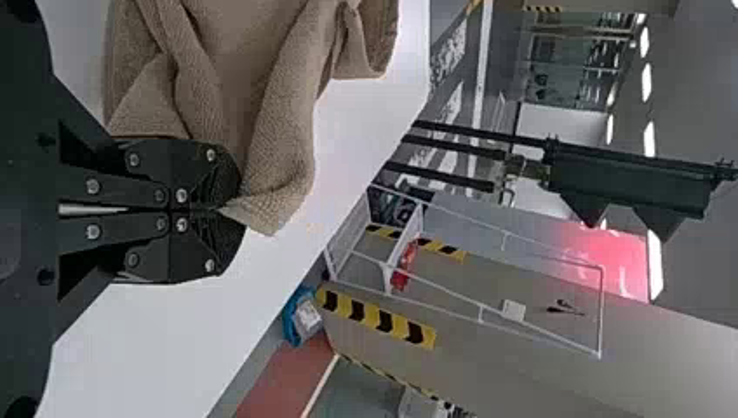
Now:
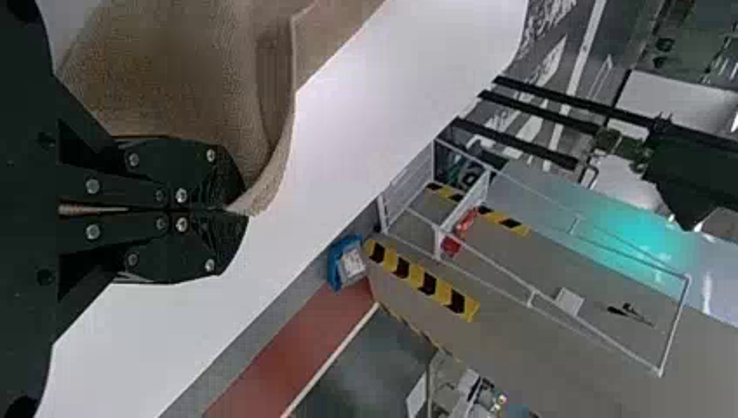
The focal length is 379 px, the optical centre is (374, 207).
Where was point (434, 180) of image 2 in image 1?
[372, 222]
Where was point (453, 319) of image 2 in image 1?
[414, 351]
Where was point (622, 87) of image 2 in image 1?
[517, 118]
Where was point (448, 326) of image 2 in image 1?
[411, 359]
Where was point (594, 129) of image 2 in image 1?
[502, 155]
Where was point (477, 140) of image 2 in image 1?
[404, 178]
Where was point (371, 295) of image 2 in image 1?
[330, 347]
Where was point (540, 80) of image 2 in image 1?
[448, 119]
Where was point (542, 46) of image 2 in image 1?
[443, 90]
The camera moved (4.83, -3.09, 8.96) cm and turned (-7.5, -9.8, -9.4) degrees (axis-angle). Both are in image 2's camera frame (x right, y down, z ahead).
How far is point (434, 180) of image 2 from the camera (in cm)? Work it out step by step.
Same point in image 1: (372, 222)
Lens distortion: small
Without the rotation = (372, 222) rotated by (7.5, 9.8, 9.4) degrees = (439, 177)
Disparity in x = 439 - 434 = 5 px, too small to triangulate
Depth ≈ 270.8 cm
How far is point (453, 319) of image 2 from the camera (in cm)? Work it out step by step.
Same point in image 1: (414, 351)
Lens distortion: small
Without the rotation = (414, 351) rotated by (7.5, 9.8, 9.4) degrees = (458, 310)
Disparity in y = 310 - 319 = -9 px, too small to triangulate
Depth ≈ 221.8 cm
